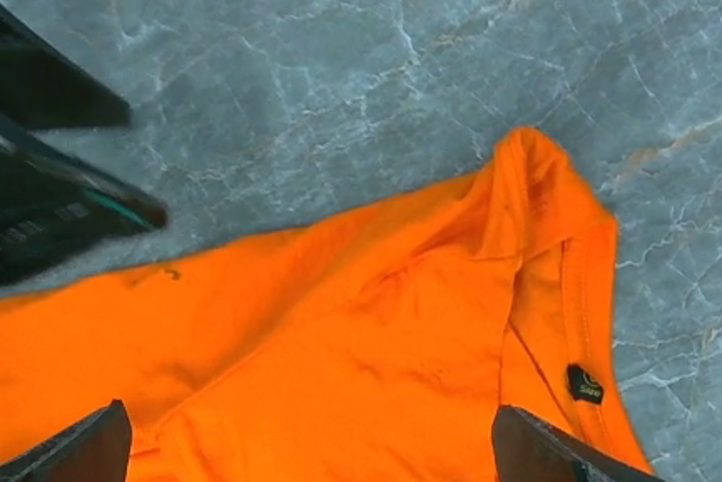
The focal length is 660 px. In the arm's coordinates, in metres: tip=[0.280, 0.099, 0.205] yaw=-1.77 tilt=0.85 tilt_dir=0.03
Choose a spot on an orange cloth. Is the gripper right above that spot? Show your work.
Orange cloth: at (311, 377)
Spot straight below the gripper: (404, 356)
Offset right in the picture ≈ -0.045 m
Offset up in the picture ≈ -0.010 m
Picture right, in the arm's axes = (cos(yaw), sin(yaw)) = (cos(-1.77), sin(-1.77)) = (-0.198, -0.980)
Picture up, in the arm's axes = (-sin(yaw), cos(yaw)) = (0.980, -0.198)
Move = offset right × picture right + offset up × picture up = -0.045 × (-0.198, -0.980) + (-0.010) × (0.980, -0.198) = (-0.001, 0.046) m
New position = tip + move = (0.280, 0.099) + (-0.001, 0.046) = (0.279, 0.145) m
Distance to move = √((-0.001)² + 0.046²) = 0.046 m
Lined up (within 0.02 m)? 0.046 ≥ 0.02, so no
